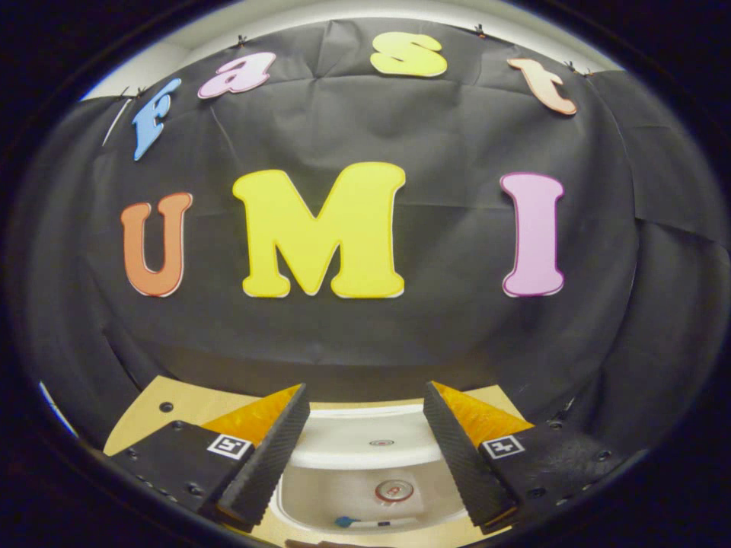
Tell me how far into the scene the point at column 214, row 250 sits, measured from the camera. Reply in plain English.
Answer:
From the lens, the point at column 214, row 250 is about 463 millimeters away.
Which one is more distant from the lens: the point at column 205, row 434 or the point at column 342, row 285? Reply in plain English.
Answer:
Of the point at column 205, row 434 and the point at column 342, row 285, the one sitting further away is the point at column 342, row 285.
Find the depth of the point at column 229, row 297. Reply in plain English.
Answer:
The point at column 229, row 297 lies at roughly 487 millimeters from the camera.
